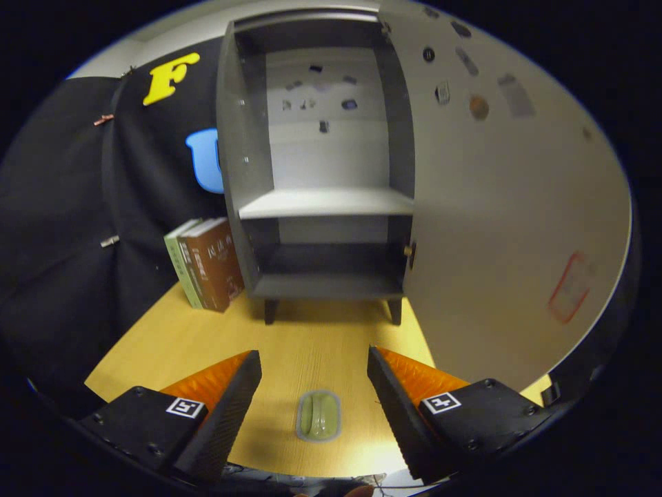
Pixel (344, 378) is how far from the green packet seen at (319, 416)? A rough figure will do. Write numbers in words.
Answer:
Eleven centimetres
Find out if pixel (178, 138) is farther than 30 centimetres from the camera
Answer:
Yes
Farther one, the green packet seen at (319, 416) or pixel (252, 149)?
Answer:
Pixel (252, 149)
Between pixel (252, 149) and pixel (272, 277), how far is it? A rough figure will do. Write numbers in words.
Answer:
Thirty-eight centimetres
What distance separates pixel (294, 397) from pixel (225, 373)? A rough figure will do. Write numbers in words.
Answer:
Thirty-four centimetres
Please estimate how far pixel (449, 260) lies from pixel (178, 138). A rough figure will do. Write numbers in words.
Answer:
Ninety-five centimetres
How far from the camera would you say pixel (272, 277) is? A rough figure will do. Write numbers in words.
Answer:
Fifty-four centimetres
am i right that pixel (294, 397) is further from camera than pixel (449, 260)
Answer:
Yes
